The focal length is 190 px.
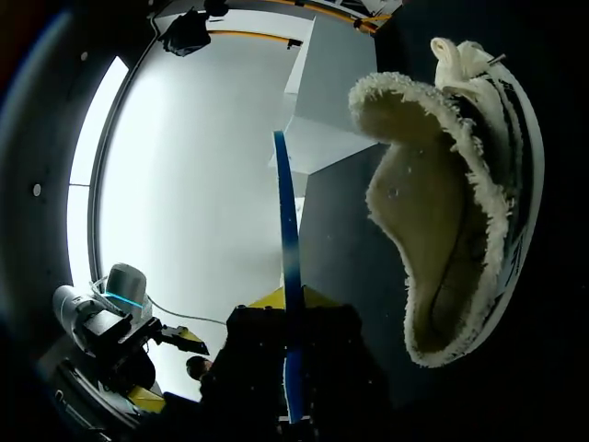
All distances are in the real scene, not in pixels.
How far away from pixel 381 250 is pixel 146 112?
2011mm

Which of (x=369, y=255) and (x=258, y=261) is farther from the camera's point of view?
(x=258, y=261)

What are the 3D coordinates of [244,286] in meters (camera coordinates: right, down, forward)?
(-0.438, 0.571, 1.524)

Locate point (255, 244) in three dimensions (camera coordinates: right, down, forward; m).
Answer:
(-0.323, 0.201, 1.502)

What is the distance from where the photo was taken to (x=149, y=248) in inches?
50.98

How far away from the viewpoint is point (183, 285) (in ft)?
4.525

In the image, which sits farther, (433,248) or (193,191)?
(193,191)

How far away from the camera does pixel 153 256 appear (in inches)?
51.33

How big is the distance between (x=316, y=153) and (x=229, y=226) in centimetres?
119.8

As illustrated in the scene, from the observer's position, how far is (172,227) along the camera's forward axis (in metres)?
1.334

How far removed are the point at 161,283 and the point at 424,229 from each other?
183.4cm

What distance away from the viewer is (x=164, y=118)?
1.210m

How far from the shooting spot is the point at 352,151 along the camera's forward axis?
0.340 metres

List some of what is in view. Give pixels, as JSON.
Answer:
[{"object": "insole", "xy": [287, 239]}]

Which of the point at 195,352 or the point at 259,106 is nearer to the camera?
the point at 195,352

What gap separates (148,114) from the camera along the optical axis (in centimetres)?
117.4

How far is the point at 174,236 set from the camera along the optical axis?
134.2 centimetres

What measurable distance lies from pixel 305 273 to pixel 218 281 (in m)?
1.200
